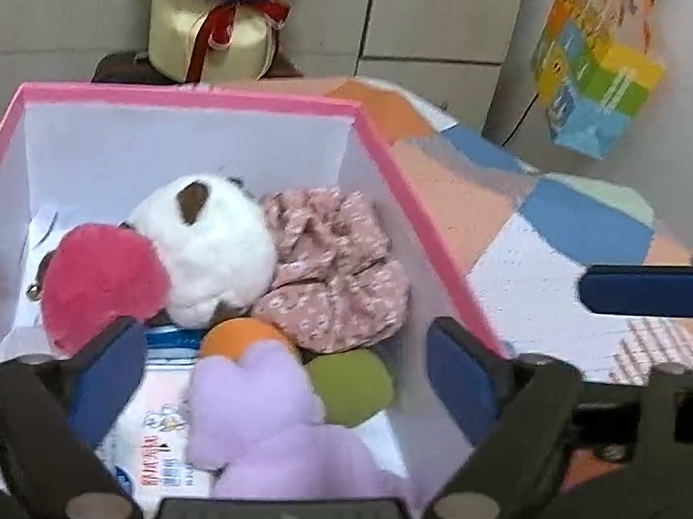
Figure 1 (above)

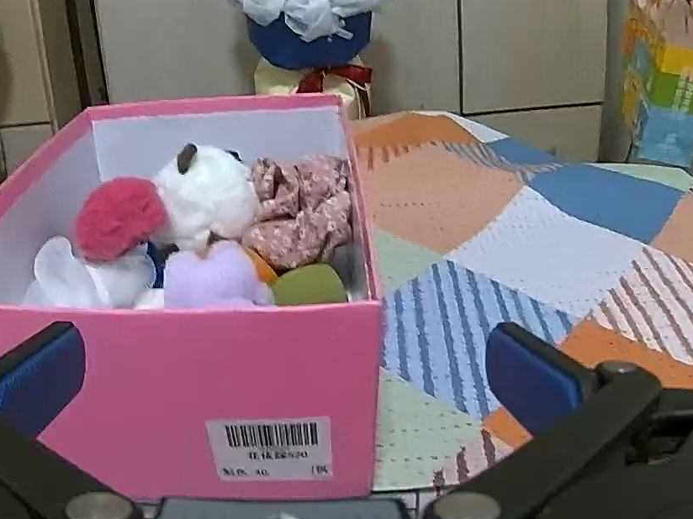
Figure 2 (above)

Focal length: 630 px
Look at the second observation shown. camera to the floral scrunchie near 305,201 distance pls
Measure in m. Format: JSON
{"value_m": 0.398}

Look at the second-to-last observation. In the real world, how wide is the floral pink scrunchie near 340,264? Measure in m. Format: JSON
{"value_m": 0.064}

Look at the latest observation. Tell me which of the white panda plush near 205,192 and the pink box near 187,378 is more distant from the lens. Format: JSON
{"value": "white panda plush"}

